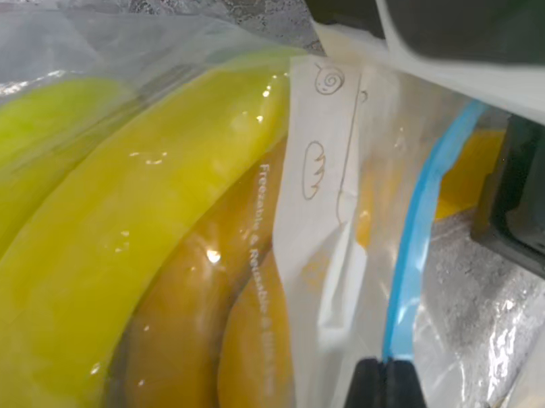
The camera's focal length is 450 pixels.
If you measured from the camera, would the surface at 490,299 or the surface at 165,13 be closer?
surface at 490,299
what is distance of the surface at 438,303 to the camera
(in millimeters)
201
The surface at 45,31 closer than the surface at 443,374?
No.
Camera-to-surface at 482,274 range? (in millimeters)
201
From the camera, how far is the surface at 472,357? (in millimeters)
196
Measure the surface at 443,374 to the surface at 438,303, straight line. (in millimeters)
27
